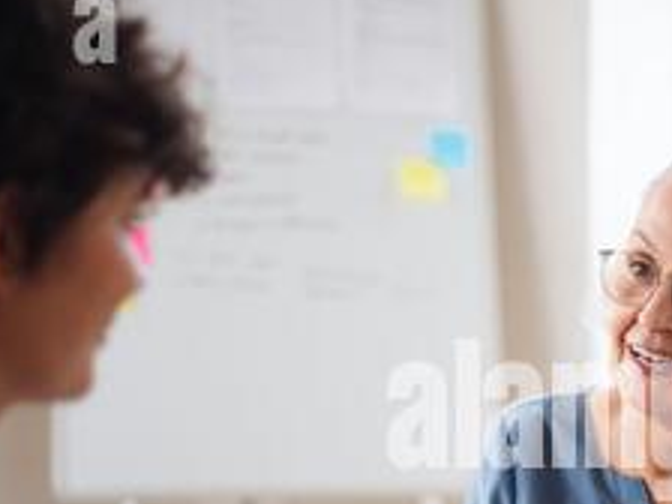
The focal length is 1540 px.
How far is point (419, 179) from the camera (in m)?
2.82
